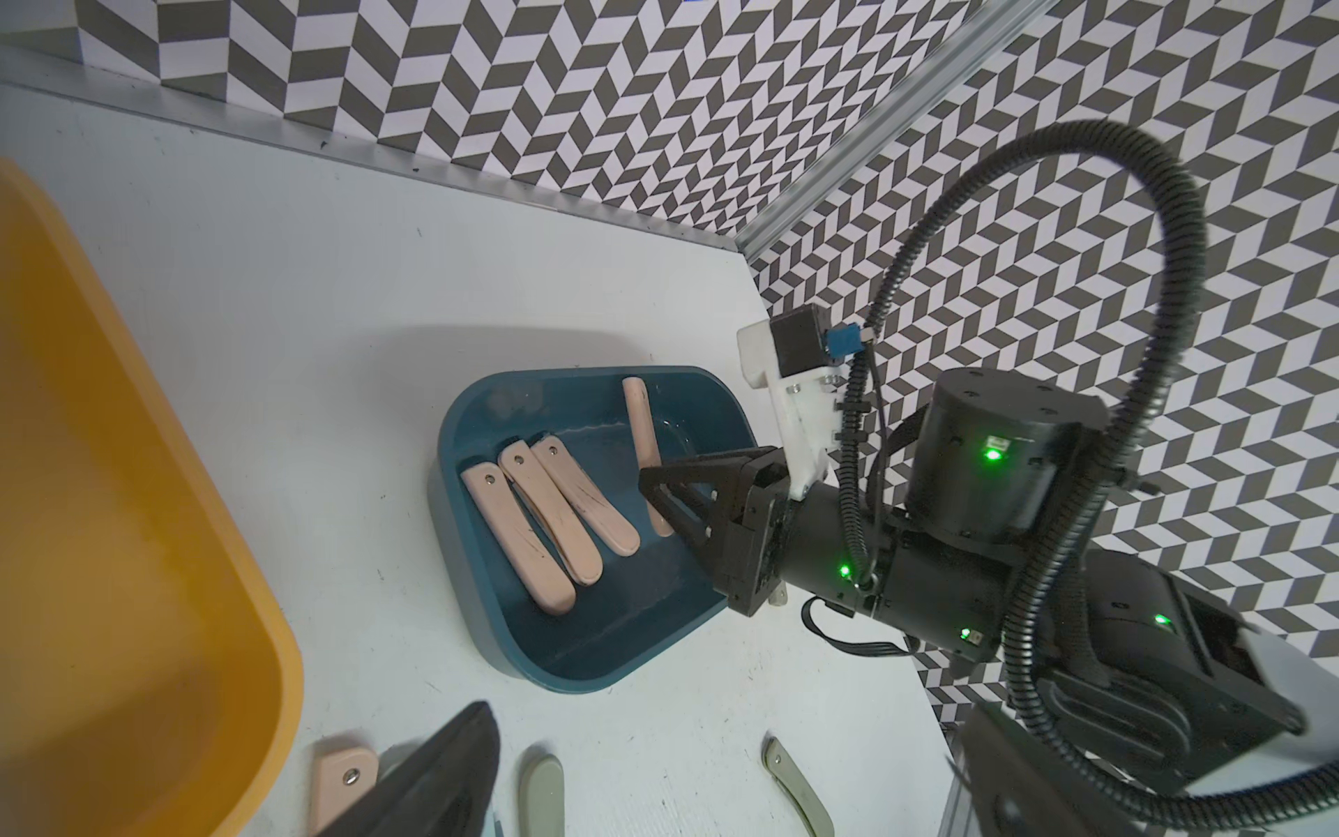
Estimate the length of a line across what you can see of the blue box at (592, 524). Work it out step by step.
True size ≈ 17.4 cm
Endpoints: (588, 369), (598, 689)
Size in pixels = √((598 − 588)² + (689 − 369)²) = 320 px
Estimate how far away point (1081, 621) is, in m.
0.18
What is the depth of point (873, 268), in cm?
61.2
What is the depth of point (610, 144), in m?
0.42
